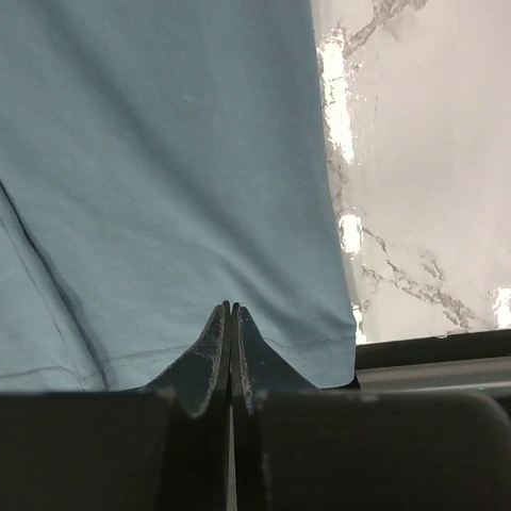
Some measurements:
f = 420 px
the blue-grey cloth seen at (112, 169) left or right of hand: left
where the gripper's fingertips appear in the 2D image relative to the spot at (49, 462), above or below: above
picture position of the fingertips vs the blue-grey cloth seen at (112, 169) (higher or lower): lower
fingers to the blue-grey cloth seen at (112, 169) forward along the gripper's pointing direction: 7 cm
